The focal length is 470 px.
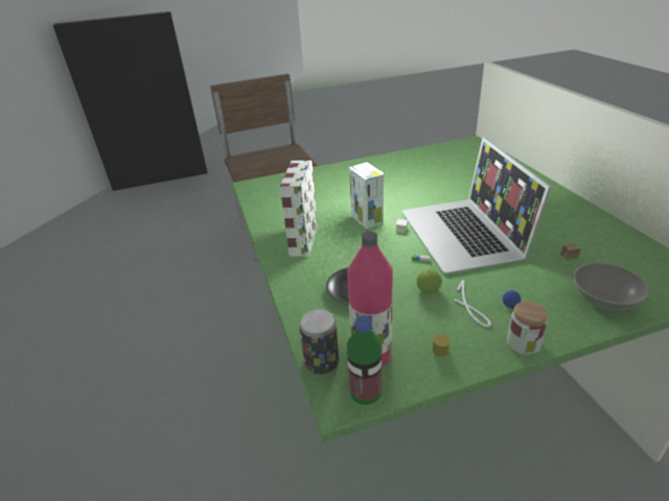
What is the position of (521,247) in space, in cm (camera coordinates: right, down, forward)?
(51.2, -0.7, 128.9)

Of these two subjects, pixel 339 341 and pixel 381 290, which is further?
pixel 339 341

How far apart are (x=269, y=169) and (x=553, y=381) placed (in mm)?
1628

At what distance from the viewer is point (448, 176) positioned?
1733mm

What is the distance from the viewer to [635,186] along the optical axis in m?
1.353

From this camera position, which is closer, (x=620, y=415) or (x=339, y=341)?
(x=339, y=341)

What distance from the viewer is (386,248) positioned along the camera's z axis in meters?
1.372

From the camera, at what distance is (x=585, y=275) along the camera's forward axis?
117.4cm

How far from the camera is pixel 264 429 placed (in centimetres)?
169.5

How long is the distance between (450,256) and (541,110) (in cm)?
72.8

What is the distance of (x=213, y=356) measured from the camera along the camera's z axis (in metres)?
2.004

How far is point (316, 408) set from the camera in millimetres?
929

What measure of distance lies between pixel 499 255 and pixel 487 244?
55mm

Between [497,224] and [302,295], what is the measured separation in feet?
2.052

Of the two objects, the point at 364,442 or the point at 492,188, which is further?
the point at 364,442

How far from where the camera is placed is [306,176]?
4.273 ft

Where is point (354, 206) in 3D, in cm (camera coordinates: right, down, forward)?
(6.5, -14.1, 149.0)
